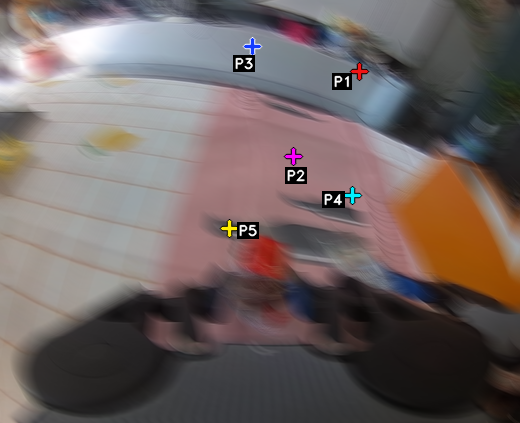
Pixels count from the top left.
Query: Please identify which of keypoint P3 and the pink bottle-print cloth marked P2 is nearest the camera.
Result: the pink bottle-print cloth marked P2
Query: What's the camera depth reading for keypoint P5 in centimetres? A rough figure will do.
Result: 22 centimeters
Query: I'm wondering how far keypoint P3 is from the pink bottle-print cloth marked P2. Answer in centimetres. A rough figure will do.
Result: 132 centimeters
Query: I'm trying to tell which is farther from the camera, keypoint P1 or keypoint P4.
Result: keypoint P1
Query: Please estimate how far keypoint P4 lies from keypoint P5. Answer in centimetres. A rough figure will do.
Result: 17 centimeters
